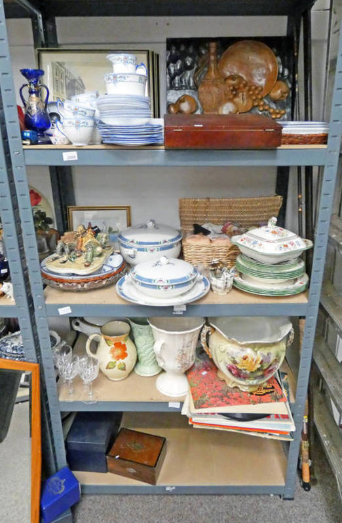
Where along the depth axis is the blue and white plate at (151, 301), counting from the camera?

1.70 m

What's the camera depth reading for the wooden trinket box at (220, 131)?

1.54 m

Which is further into the scene, point (223, 388) or point (137, 76)?

point (223, 388)

I'd like the distance from the camera to point (100, 297).

1.79 m

In this picture, how far from the camera is point (229, 62)?

1.93 m

How far would I have to move to get from the blue and white plate at (151, 301) to the wooden trinket box at (220, 131) in a straight line?

0.58 m

